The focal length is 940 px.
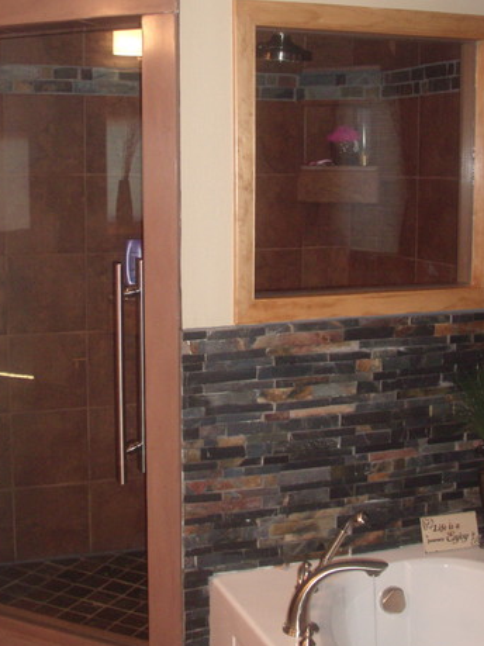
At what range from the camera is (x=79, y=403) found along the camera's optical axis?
11.0ft

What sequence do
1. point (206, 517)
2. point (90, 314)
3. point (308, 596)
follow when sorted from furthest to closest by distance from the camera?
point (90, 314), point (206, 517), point (308, 596)

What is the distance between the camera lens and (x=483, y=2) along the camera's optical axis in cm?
279

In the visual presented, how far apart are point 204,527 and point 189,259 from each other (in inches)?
30.0

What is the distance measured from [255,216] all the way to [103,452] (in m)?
1.19

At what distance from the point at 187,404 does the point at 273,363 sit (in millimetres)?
273

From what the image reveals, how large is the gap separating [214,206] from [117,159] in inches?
23.5

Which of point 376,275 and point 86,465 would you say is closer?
point 376,275

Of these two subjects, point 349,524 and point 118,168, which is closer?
point 349,524

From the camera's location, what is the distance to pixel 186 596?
2.70 metres

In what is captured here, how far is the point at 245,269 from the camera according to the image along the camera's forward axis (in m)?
2.63

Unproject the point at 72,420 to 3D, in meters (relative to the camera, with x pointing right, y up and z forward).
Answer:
(-0.61, -0.35, 3.36)

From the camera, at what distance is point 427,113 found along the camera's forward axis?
9.40ft

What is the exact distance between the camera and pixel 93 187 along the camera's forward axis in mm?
3179

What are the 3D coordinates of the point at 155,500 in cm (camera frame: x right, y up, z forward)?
(-24, -50, 267)

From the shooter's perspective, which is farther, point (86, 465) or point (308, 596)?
point (86, 465)

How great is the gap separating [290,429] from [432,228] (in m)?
0.77

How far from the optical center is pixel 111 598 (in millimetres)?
3010

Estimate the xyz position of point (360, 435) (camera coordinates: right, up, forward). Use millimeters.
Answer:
(356, -337, 2830)

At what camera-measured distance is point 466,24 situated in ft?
9.09

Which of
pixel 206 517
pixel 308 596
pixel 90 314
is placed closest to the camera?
pixel 308 596

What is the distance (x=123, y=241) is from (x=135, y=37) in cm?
67

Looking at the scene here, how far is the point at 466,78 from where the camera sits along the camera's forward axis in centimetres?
285
